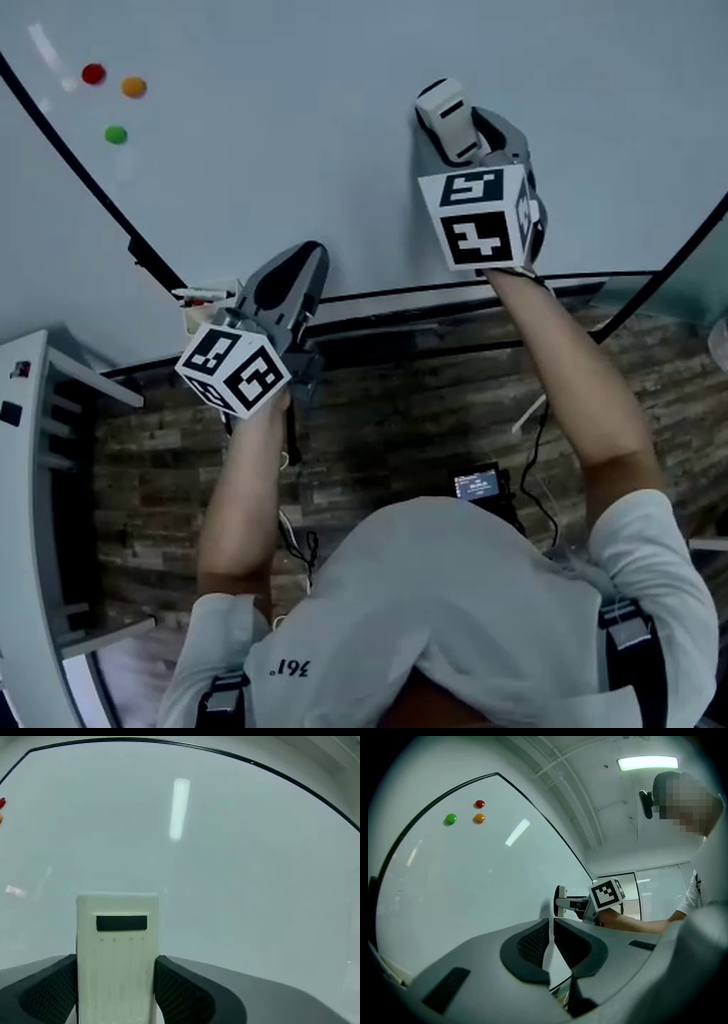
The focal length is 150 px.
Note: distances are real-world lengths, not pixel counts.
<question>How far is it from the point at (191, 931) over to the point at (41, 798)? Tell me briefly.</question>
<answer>Approximately 13.4 inches.</answer>
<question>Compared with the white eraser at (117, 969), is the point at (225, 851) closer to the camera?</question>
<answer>No</answer>
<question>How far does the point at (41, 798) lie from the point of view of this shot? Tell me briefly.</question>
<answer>About 7.3 inches.</answer>
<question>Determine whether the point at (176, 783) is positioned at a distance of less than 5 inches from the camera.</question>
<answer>No</answer>
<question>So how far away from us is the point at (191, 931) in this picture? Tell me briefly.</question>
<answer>The camera is 6.5 inches from the point at (191, 931).</answer>
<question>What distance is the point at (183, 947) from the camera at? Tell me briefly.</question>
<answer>Maybe 6.3 inches.</answer>
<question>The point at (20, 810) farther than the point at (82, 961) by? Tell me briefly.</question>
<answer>By about 4.1 inches.</answer>
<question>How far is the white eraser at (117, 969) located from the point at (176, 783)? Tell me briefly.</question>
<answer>About 10.4 inches, straight-line.</answer>
